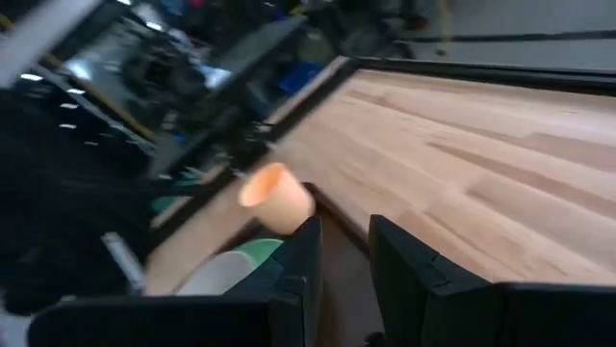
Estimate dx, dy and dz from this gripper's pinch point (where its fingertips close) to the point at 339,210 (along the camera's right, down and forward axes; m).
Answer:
(0.026, 0.032, 0.332)

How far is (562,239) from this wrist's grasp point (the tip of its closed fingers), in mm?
269

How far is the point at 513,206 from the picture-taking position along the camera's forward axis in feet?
1.05

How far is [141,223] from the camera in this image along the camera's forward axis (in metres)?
0.78

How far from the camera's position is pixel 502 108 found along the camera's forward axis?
1.395 ft

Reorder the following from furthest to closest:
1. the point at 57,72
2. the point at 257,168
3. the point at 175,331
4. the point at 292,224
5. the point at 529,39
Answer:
the point at 57,72 → the point at 529,39 → the point at 257,168 → the point at 292,224 → the point at 175,331

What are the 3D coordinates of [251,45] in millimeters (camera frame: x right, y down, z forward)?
(-257, -534, 1287)

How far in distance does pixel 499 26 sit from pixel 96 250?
2790 millimetres

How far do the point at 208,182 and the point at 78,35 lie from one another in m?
3.06

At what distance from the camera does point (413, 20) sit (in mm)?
3103

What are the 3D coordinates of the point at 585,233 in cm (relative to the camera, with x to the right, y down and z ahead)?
(23.5, 5.1, 26.6)

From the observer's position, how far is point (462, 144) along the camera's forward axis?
1.386ft

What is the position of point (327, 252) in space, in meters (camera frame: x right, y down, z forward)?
(0.019, 0.105, 0.425)

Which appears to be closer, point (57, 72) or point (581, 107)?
point (581, 107)

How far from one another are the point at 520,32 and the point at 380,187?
2339 mm

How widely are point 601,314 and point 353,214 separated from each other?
0.42 m

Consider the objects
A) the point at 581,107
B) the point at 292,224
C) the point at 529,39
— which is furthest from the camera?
the point at 529,39

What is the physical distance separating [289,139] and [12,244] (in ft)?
2.11

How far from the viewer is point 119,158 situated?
3.26m

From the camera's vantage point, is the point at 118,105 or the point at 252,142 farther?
the point at 118,105

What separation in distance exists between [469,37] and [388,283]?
2884 mm

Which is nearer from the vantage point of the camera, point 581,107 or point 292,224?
point 581,107

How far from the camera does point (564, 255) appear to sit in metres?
0.26

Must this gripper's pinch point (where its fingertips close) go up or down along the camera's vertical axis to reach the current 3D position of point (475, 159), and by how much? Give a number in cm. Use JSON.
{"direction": "up", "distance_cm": 3.8}

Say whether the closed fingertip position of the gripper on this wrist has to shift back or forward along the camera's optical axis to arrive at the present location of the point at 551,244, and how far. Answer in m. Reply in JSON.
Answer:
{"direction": "forward", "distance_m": 0.166}

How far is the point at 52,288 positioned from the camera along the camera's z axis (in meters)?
0.73

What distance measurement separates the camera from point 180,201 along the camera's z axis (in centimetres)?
81.6
